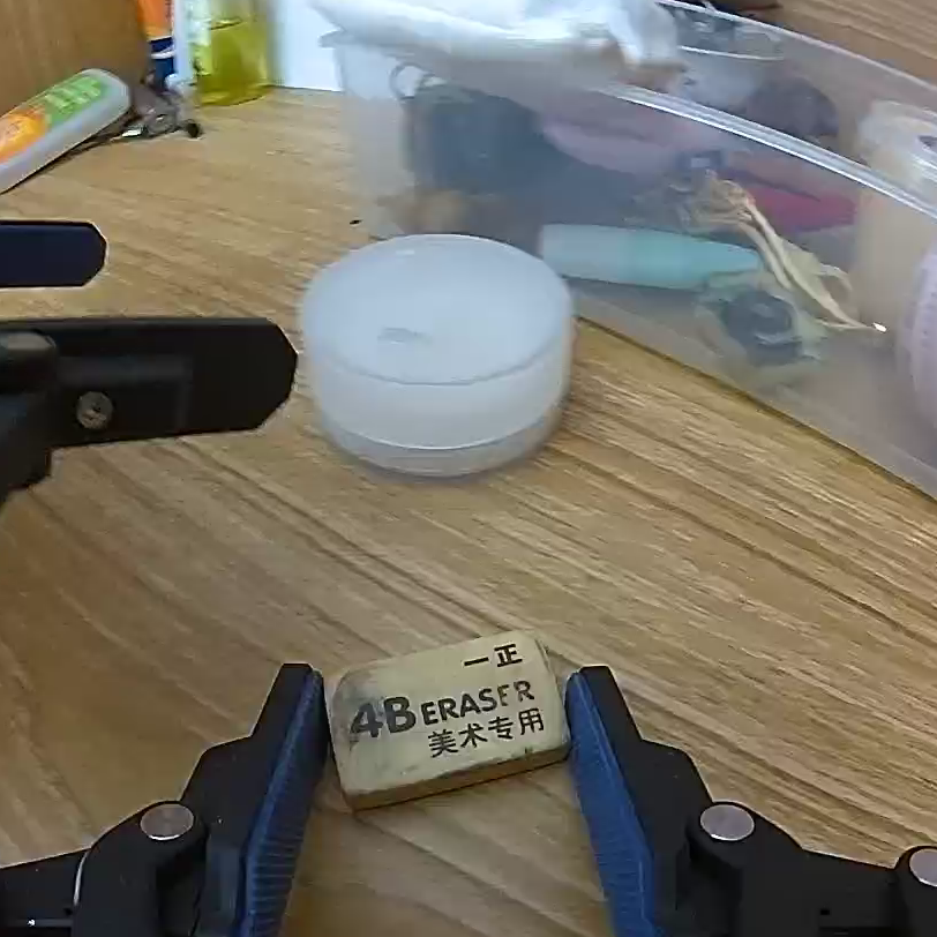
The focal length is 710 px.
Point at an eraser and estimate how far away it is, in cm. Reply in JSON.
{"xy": [447, 718], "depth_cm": 11.5}
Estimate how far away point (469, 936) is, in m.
0.101
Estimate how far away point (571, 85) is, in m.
0.146
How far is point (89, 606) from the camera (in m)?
0.142
